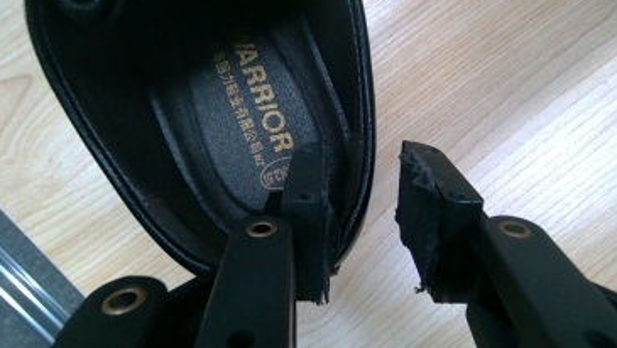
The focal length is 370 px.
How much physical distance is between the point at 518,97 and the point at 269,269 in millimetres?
173

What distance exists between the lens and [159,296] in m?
0.062

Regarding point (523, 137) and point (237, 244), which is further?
point (523, 137)

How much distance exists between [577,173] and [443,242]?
15.9 centimetres

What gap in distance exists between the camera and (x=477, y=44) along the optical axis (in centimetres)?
17.8

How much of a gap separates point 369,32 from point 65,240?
0.615ft

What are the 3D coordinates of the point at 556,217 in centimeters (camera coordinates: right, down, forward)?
(13.6, 2.4, 19.2)

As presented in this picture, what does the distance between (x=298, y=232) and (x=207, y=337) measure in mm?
33

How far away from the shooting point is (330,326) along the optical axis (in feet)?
0.668

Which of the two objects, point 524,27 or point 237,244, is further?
point 524,27

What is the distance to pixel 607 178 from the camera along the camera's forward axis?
190 mm

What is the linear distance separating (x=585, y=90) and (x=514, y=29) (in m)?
0.051

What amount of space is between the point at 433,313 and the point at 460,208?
14.9 cm

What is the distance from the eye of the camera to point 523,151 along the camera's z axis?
18.7 centimetres

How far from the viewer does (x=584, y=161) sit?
0.617 ft

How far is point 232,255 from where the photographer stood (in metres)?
0.069

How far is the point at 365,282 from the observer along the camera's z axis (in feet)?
0.652

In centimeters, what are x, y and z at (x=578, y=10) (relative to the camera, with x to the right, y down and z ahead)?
(13.7, -8.3, 17.6)

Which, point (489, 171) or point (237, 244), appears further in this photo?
point (489, 171)

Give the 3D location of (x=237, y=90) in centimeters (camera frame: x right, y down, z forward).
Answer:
(-3.4, -4.0, 17.7)

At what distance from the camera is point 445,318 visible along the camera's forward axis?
20.3cm
